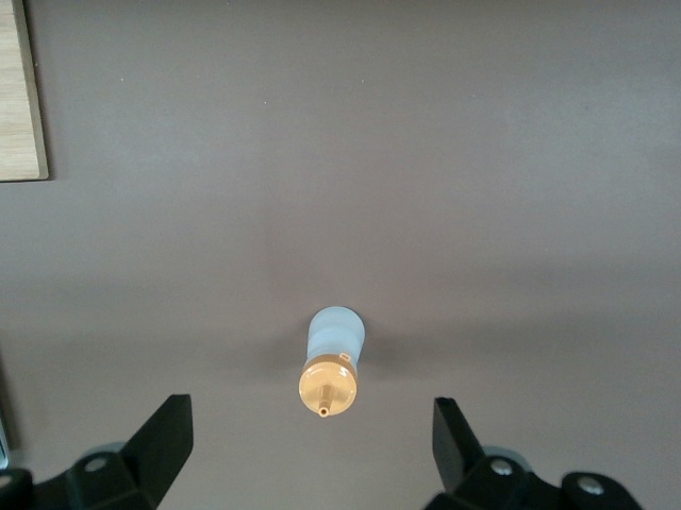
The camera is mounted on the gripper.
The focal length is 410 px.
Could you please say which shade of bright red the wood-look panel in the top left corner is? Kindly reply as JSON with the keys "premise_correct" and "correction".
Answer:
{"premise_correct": false, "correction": "The wood-look panel is pale beige, not bright red."}
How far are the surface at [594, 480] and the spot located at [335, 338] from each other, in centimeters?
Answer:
34.8 centimetres
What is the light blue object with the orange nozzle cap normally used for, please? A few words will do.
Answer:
Holding and squeezing out liquid
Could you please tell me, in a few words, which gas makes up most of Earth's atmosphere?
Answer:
Nitrogen
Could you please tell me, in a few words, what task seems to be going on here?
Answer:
Reaching to pick up a bottle
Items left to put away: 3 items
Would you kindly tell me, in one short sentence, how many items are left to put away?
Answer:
There are 3 items left to put away.
